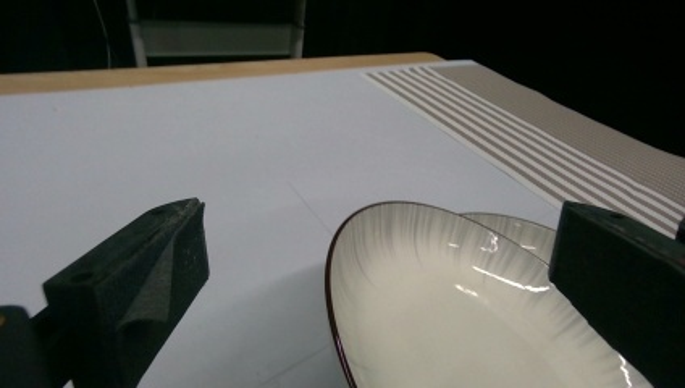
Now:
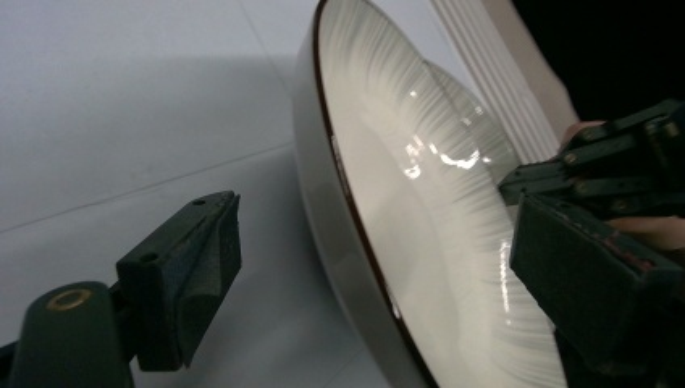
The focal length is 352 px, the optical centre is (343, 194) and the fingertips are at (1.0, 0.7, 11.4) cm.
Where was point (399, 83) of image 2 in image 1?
[451, 240]
